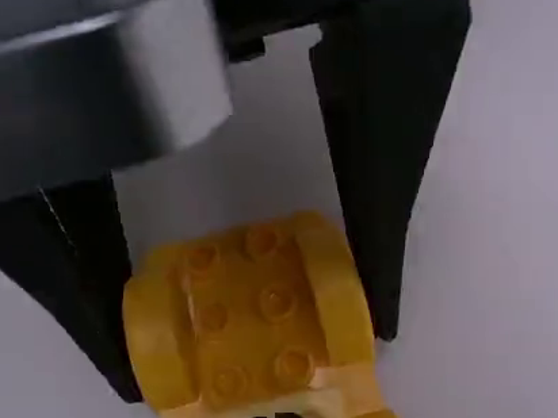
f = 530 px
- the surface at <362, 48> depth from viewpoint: 3.5 in
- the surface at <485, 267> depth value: 5.6 in
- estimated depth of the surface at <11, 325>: 5.8 in
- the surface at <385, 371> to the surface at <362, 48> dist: 3.2 in
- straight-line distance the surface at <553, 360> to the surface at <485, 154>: 2.4 in
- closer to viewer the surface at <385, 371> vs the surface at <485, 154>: the surface at <385, 371>
